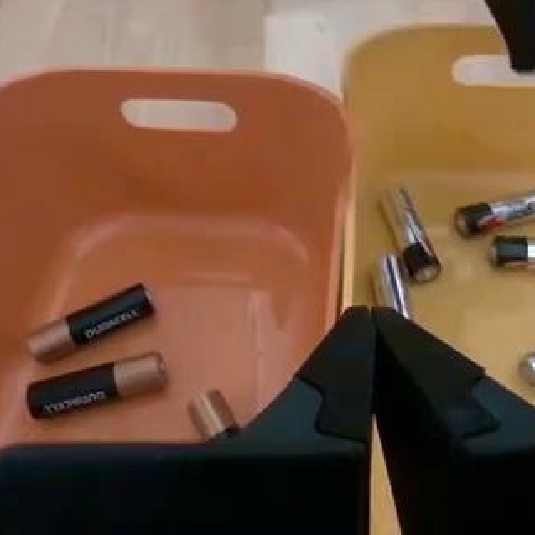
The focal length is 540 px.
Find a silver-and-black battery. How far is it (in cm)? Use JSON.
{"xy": [420, 259], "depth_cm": 23.3}
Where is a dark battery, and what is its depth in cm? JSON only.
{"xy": [133, 376], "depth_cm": 20.3}
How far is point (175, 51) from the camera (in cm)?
34.4
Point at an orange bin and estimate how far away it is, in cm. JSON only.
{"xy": [66, 202], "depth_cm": 23.7}
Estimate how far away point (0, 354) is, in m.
0.209
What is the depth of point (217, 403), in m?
0.201
